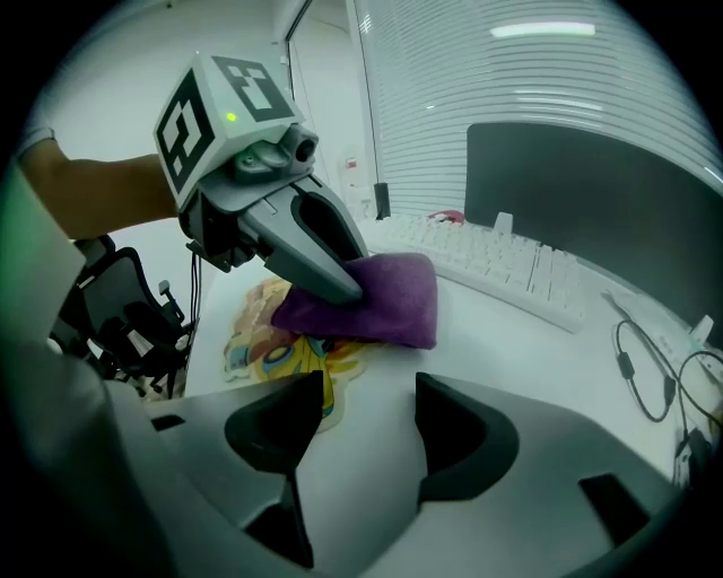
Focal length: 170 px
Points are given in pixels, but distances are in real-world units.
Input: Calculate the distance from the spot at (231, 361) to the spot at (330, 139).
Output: 201.2 cm
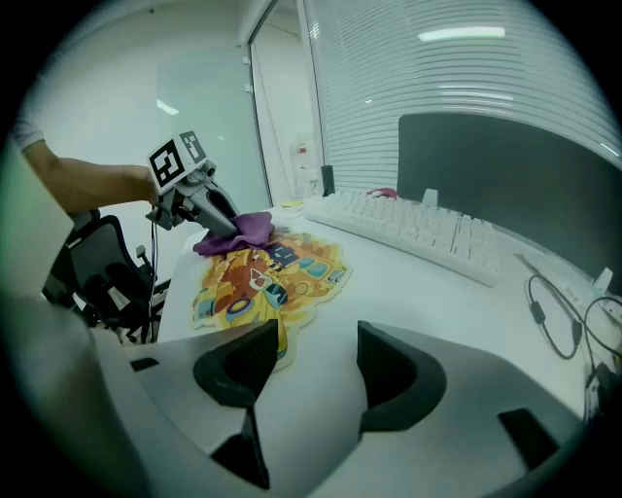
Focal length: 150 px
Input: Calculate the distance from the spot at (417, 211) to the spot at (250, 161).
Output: 150.2 cm
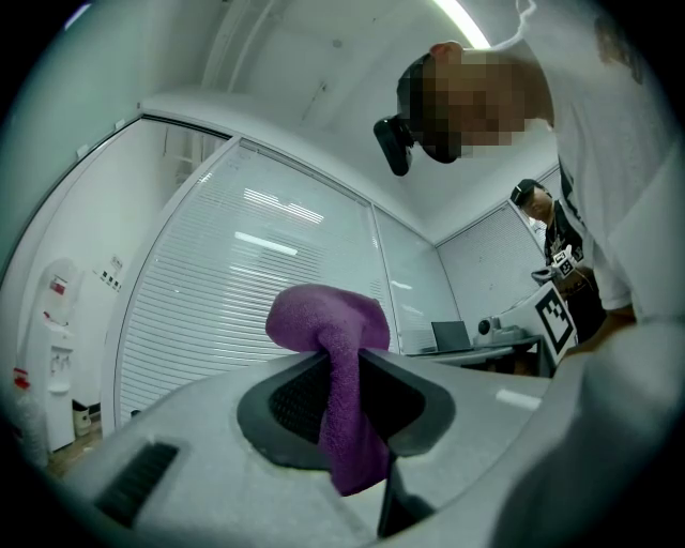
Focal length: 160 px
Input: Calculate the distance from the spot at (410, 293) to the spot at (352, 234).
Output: 65.2 cm
